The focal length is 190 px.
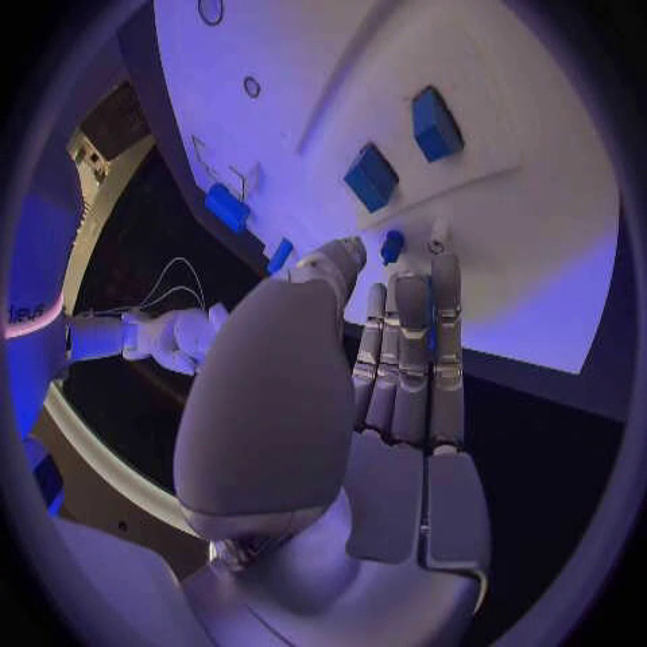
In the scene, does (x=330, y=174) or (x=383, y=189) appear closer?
(x=383, y=189)

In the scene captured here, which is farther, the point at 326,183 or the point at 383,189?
the point at 326,183

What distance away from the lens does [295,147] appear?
0.098 meters

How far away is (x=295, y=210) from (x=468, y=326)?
0.628ft

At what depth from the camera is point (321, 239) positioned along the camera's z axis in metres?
0.183

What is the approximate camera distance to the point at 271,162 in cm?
12.7

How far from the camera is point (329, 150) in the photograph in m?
0.091

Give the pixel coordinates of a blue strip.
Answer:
(432, 307)

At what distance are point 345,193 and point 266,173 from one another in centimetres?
8.6

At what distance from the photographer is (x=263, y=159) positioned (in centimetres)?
12.8

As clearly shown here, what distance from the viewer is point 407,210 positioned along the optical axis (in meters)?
0.096

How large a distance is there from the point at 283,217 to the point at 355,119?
0.142 meters

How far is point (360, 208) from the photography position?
0.116 m

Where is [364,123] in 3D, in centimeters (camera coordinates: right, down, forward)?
(1.8, -7.5, 6.5)

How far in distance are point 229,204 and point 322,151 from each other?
170 millimetres

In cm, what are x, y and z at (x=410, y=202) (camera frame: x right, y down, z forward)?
(4.5, -5.2, 8.5)

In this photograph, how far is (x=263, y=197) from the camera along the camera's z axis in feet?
0.590
